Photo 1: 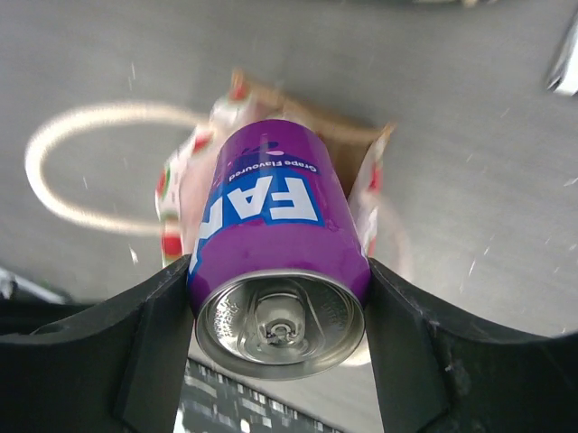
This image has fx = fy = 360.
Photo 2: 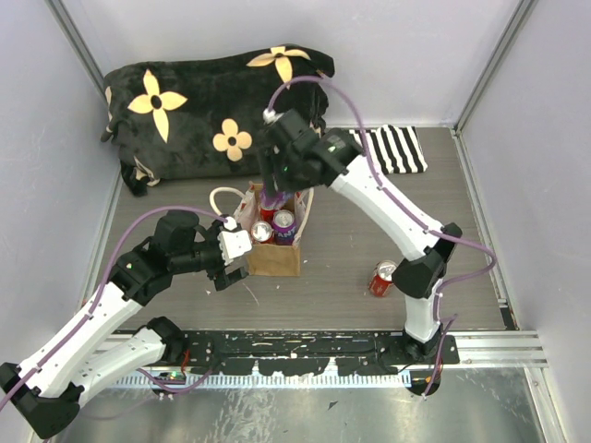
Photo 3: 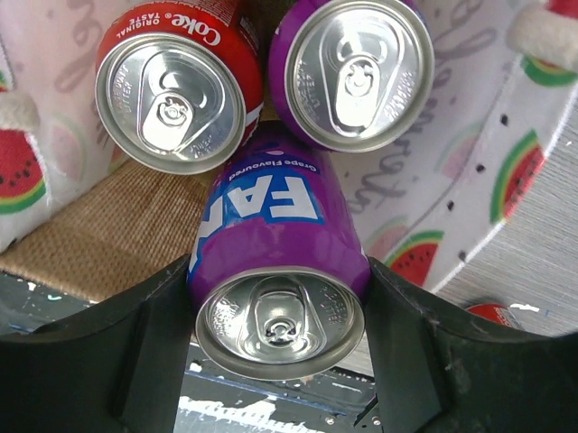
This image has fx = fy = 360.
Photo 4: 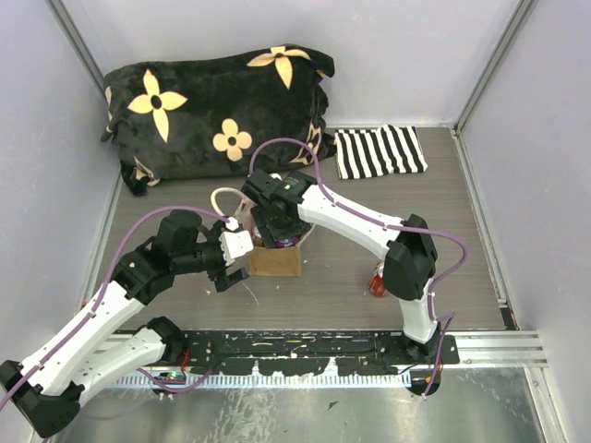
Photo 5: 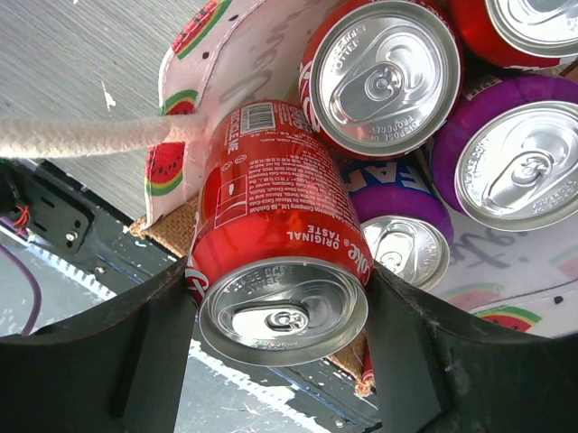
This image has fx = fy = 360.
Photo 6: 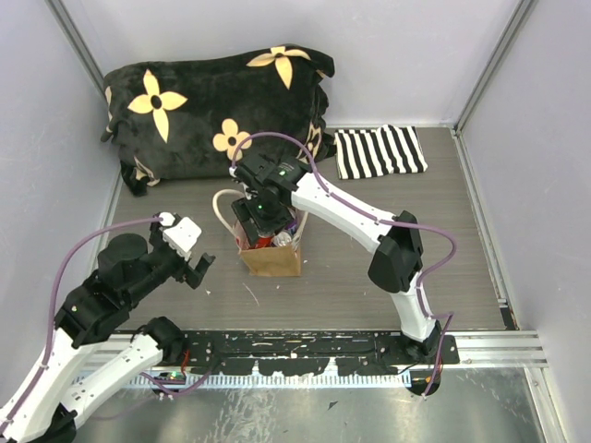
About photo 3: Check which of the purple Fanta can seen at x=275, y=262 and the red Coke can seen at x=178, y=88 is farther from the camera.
My answer is the red Coke can.
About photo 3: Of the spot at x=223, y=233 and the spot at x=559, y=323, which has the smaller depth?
The spot at x=223, y=233, I think.
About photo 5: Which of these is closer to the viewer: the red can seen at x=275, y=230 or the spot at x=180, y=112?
The red can seen at x=275, y=230 is in front.
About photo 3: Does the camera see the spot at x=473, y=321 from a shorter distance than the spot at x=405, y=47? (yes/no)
yes
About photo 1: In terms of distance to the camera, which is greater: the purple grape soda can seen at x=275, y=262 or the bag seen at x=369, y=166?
Looks like the bag.
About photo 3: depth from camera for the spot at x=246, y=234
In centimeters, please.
Close to 10.7 cm.
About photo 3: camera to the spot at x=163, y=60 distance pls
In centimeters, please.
It's roughly 11.8 cm from the lens.
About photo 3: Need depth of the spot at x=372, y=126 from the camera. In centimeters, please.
About 13.5 cm from the camera.
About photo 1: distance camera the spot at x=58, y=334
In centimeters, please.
Somewhere near 6.5 cm.
